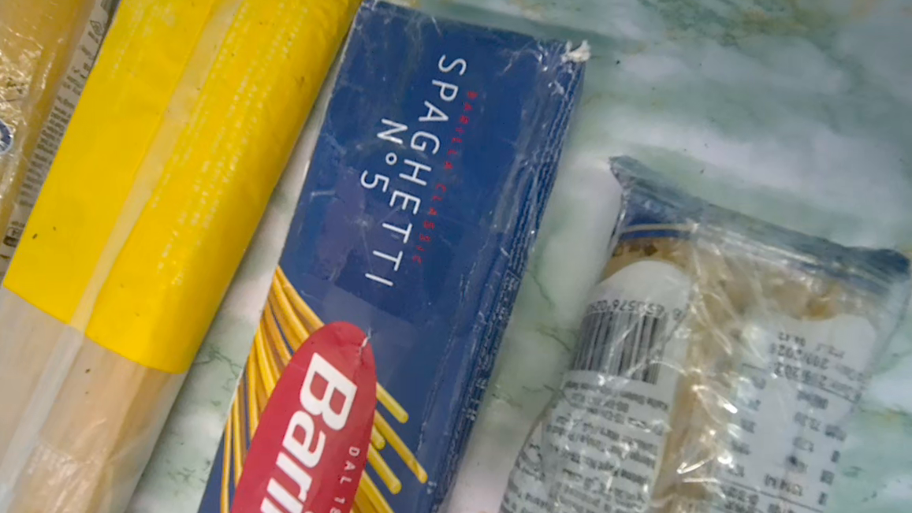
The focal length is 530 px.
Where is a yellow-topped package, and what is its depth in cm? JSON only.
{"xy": [234, 18], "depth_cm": 18.4}
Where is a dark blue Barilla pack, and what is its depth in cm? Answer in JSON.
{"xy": [433, 166], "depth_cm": 15.5}
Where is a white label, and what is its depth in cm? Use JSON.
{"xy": [586, 465], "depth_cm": 13.9}
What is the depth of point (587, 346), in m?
0.148
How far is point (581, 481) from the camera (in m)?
0.138
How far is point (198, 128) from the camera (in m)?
0.179
